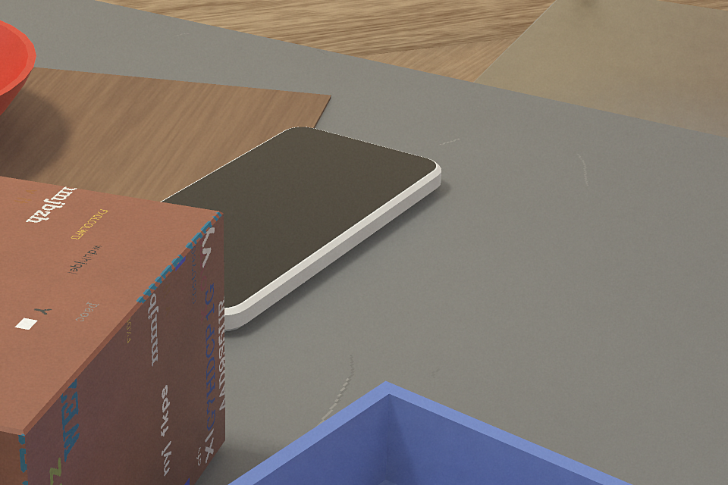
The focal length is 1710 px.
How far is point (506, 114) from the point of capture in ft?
2.30

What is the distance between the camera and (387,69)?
2.439 feet

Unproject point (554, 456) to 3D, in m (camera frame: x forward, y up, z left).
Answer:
(0.422, -0.053, -0.047)

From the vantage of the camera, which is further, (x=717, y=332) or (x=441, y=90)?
(x=441, y=90)

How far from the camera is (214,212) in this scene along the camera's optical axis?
0.44m

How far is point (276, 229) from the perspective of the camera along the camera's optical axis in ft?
1.90

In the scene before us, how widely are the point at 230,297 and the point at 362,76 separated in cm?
22.4

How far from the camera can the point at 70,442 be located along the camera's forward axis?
370mm

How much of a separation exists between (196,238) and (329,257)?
0.14 metres

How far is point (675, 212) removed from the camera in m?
0.62

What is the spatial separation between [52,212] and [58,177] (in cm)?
19.4

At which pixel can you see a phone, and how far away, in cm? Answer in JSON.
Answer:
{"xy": [302, 209], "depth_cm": 59.2}

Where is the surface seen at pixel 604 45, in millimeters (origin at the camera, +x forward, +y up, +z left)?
(1996, 230, -280)

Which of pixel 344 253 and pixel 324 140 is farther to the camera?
pixel 324 140

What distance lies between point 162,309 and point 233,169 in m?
0.21

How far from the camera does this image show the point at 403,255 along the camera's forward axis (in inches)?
22.98

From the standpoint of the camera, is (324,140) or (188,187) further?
(324,140)

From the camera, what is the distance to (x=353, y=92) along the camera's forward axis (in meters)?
0.72
